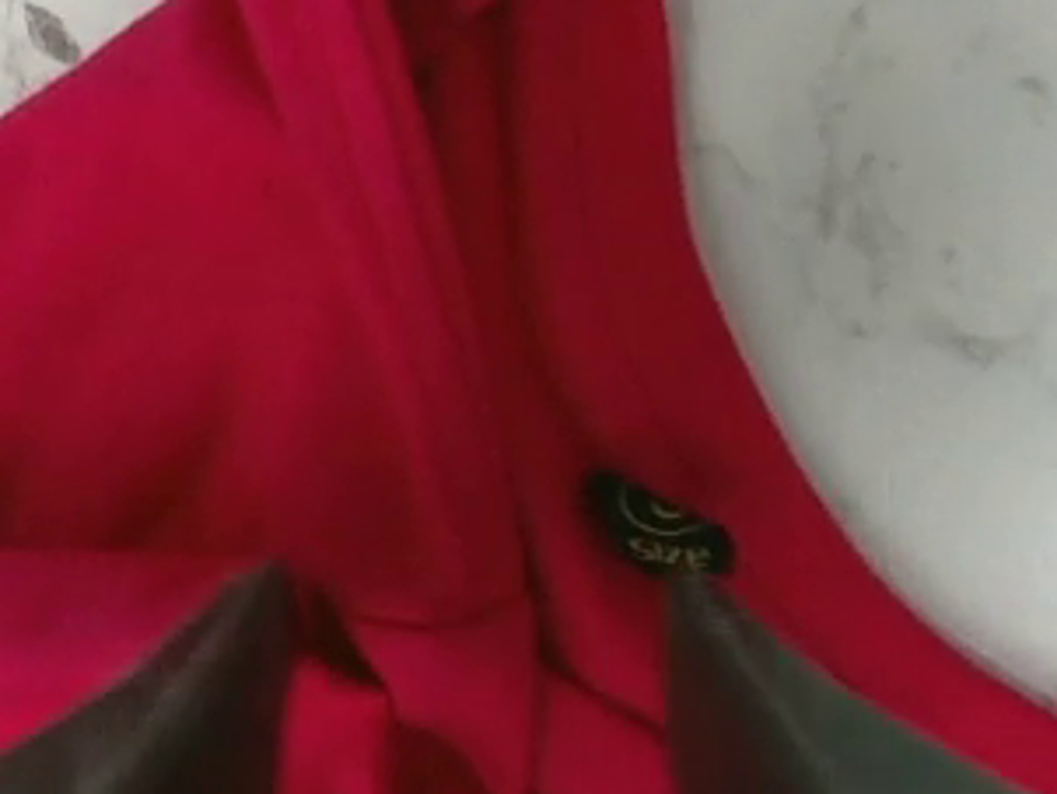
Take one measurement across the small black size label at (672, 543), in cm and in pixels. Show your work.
Physical span ≈ 2.0 cm
Edge pixels: (585, 498), (727, 572)
Span in the image = √((727 - 585)² + (572 - 498)²) = 160 px
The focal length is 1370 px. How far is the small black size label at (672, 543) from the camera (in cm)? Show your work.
Distance from the camera = focal length × physical span / span in the image = 1370 × 2.0 / 160 = 17.1 cm
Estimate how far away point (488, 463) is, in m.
0.170
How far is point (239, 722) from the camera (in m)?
0.120
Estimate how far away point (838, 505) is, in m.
0.178
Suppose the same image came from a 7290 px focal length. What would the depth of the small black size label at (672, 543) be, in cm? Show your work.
Distance from the camera = focal length × physical span / span in the image = 7290 × 2.0 / 160 = 91.1 cm
